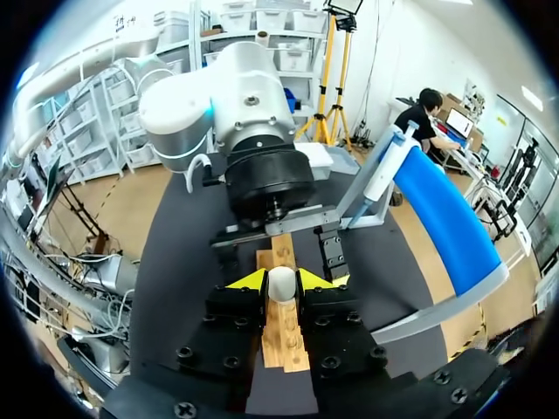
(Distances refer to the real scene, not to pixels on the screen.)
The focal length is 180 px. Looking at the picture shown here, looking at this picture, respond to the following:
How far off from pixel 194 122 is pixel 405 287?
1.679 feet

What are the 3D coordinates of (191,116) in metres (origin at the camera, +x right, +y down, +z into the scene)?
(-0.116, -0.111, 0.195)

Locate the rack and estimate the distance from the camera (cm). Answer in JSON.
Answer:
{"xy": [284, 335], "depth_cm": 20.6}

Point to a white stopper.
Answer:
[281, 283]

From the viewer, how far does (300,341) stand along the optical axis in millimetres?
199

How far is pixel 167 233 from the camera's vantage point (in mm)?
408

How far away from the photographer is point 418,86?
1840 mm

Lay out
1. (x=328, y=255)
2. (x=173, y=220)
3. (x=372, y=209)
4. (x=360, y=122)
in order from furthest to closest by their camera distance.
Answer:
(x=360, y=122) → (x=372, y=209) → (x=173, y=220) → (x=328, y=255)

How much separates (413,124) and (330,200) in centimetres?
33.4

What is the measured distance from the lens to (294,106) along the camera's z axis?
169.1cm

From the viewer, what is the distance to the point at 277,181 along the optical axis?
0.11 metres

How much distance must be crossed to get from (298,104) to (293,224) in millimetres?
1829

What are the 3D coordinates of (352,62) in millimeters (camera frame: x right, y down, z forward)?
(859, -1757, 1669)

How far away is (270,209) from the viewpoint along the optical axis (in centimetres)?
13.8

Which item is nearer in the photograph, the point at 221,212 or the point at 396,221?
the point at 221,212

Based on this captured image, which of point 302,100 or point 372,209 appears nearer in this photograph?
point 372,209

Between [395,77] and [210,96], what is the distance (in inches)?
111.52

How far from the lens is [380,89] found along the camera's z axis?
6.365ft

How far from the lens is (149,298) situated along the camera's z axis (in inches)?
11.22
